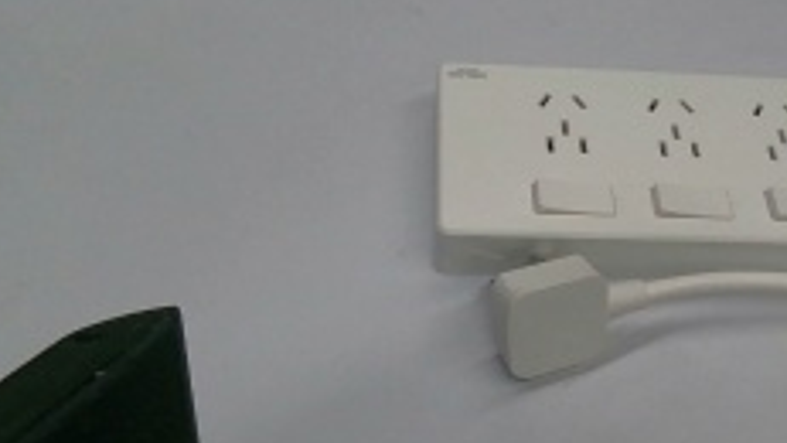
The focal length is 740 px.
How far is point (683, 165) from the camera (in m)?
0.28
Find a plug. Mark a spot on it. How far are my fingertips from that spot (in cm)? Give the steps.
Where the fingertips would meet: pixel (571, 369), depth ~ 11.2 cm
Plug: pixel (550, 294), depth ~ 22.9 cm
Ahead = object depth - fingertip depth = 22.9 - 11.2 = 11.7 cm
Right of the fingertips ~ 0.5 cm
Down from the fingertips ~ -1.6 cm
Straight-line distance = sqrt(ahead**2 + right**2 + down**2) = sqrt(11.7**2 + 0.5**2 + (-1.6)**2) = 11.8 cm
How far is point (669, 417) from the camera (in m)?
0.24
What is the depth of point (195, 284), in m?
0.26
